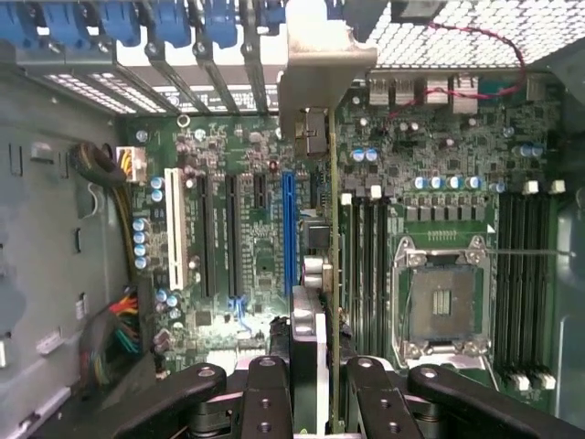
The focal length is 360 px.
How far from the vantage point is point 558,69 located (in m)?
0.215

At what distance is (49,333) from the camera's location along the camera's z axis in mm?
179

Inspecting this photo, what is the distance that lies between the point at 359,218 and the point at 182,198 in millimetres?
129

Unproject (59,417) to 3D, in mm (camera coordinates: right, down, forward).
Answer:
(-112, 93, 171)

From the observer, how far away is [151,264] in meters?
0.265

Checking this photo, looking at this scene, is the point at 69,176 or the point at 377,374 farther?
the point at 69,176

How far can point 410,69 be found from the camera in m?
0.226

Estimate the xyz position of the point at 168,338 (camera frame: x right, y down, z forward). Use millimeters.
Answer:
(-93, 87, 271)

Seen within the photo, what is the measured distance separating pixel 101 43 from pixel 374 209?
0.192 m

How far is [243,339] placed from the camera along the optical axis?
10.72 inches

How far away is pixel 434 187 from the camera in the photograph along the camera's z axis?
26.3 cm

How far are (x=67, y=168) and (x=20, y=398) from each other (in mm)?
115

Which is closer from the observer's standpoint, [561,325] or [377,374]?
[377,374]

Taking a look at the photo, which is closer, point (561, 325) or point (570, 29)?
point (570, 29)

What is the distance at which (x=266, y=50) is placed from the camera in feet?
0.513

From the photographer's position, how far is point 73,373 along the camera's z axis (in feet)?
0.647

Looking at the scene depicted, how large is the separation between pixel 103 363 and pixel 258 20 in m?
0.198
